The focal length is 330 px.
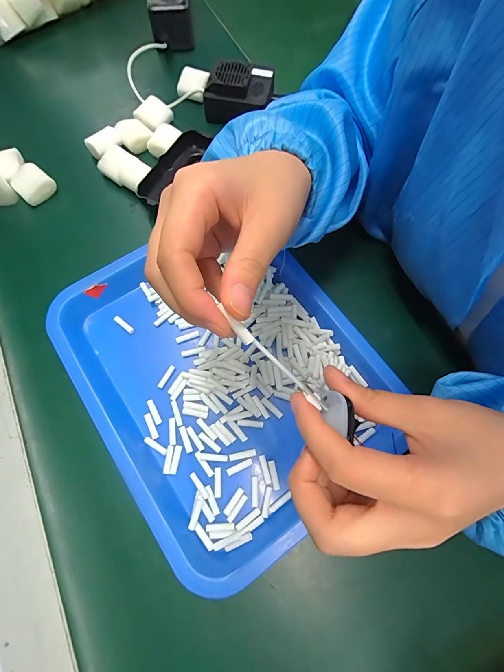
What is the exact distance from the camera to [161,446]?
273mm

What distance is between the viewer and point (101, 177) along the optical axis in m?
0.392

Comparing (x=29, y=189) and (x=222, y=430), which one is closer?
(x=222, y=430)

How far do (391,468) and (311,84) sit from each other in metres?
0.298

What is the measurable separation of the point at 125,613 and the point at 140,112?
50.3 cm

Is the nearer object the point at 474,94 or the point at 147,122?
the point at 474,94

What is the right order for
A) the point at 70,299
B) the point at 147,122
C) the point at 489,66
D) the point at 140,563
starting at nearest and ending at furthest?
the point at 489,66, the point at 140,563, the point at 70,299, the point at 147,122

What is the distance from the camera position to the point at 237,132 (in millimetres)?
211

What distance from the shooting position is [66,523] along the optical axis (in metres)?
0.254

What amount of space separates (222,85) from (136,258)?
0.776ft

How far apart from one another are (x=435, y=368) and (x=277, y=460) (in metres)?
0.164

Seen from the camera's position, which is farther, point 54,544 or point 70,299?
point 70,299

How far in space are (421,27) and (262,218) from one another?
0.165m

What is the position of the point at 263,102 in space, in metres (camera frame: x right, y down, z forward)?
(0.014, -0.279, 0.391)

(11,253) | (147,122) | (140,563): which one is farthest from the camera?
(147,122)

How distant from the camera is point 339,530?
135 mm

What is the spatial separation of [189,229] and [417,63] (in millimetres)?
194

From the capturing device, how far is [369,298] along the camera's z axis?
1.124ft

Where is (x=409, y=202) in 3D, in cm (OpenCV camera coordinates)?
(12.0, -10.2, 24.8)

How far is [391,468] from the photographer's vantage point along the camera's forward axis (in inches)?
5.13

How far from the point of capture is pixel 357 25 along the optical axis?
25.1cm

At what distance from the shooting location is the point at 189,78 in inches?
16.38

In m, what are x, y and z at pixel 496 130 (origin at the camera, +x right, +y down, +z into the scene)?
(0.139, -0.117, 0.185)
